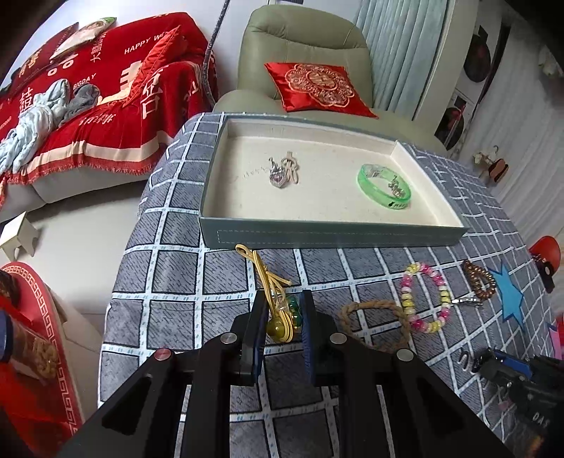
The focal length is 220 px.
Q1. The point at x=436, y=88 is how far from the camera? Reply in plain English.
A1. The distance from the camera to the point at x=436, y=88 is 806 millimeters.

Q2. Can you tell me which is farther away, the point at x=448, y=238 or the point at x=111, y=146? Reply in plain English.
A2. Comparing the point at x=448, y=238 with the point at x=111, y=146, the object at greater depth is the point at x=111, y=146.

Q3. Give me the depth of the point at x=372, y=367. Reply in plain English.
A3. The z-distance from the camera to the point at x=372, y=367 is 59 millimeters.

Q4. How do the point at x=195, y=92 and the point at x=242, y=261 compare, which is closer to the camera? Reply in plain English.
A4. The point at x=195, y=92 and the point at x=242, y=261 differ in depth, and the closer of them is the point at x=242, y=261.

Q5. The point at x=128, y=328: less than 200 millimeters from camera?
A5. yes

